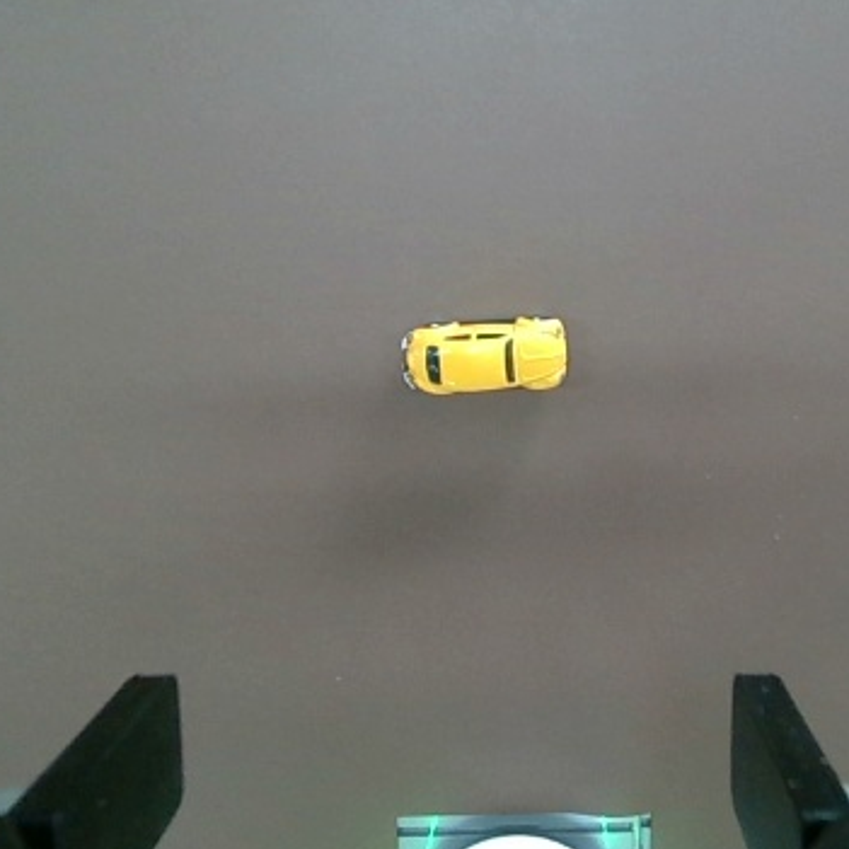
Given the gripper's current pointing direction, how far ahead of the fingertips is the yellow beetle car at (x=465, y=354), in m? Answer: 0.443 m ahead.
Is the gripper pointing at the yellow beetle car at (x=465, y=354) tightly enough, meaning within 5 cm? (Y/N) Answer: Y
